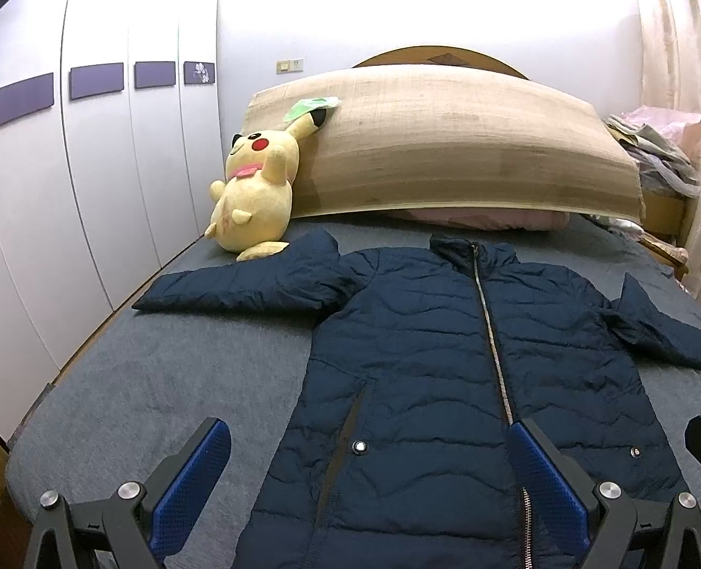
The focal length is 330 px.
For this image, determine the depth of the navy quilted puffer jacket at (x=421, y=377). ~13.0 in
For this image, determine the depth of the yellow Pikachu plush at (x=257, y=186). ~23.7 in
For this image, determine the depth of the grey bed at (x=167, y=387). ~13.4 in
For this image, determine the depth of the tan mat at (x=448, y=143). ~25.8 in
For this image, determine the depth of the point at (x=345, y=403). ~12.0 in
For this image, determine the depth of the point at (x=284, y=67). ~62.5 in
